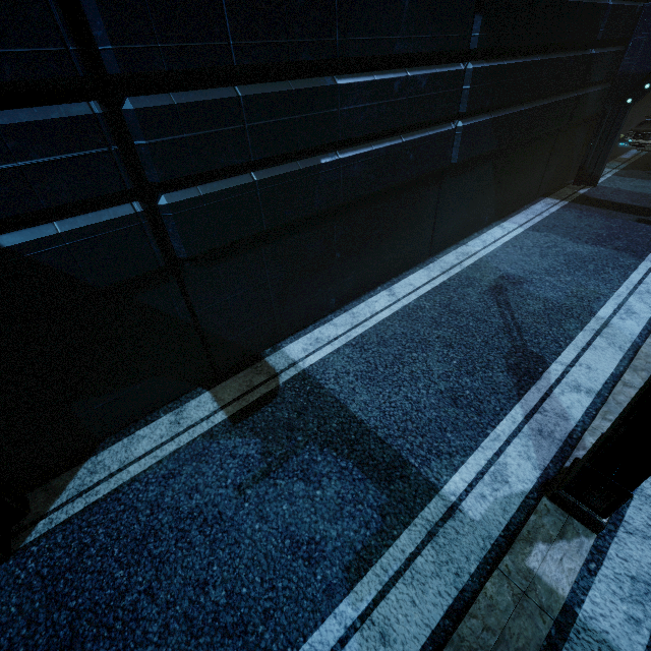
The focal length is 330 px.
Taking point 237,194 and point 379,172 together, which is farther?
point 379,172

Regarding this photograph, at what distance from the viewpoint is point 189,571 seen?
352 centimetres

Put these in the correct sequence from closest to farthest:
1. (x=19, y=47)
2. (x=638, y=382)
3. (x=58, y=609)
(x=19, y=47) < (x=58, y=609) < (x=638, y=382)

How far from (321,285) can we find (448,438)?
3.47 metres

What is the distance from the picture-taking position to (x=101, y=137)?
3.12 meters

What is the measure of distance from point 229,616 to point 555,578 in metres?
3.28

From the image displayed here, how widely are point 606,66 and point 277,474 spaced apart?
14.3 metres

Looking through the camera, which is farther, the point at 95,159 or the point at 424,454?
the point at 424,454

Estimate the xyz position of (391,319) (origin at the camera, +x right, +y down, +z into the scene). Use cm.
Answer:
(135, -11, 669)

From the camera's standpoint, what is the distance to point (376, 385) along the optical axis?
5.38m

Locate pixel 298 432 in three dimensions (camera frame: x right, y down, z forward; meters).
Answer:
(-0.39, 1.57, 4.77)

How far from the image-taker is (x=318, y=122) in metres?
4.51

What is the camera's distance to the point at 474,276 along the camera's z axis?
7.79 m

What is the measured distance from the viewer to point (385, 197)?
6375mm

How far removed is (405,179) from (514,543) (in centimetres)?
582

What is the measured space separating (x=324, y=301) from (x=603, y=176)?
13863 millimetres

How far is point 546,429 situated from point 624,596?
1.84 meters

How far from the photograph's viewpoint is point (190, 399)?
17.6 ft

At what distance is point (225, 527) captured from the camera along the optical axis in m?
3.84

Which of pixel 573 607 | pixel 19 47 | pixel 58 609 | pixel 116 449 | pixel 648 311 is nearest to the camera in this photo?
pixel 19 47

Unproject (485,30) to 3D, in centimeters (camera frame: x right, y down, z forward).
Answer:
(284, -524, 577)

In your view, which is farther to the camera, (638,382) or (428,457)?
(638,382)

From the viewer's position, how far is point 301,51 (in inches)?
155
